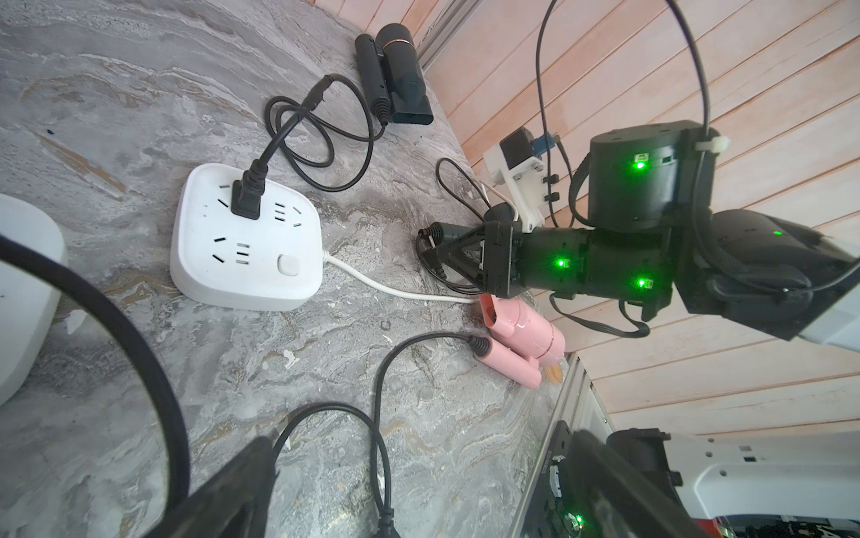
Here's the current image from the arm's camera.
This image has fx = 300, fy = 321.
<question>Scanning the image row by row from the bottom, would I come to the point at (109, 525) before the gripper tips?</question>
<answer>yep</answer>
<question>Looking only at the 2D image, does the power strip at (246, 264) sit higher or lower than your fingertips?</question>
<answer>higher</answer>
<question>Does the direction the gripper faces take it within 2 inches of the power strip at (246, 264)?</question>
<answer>nope</answer>
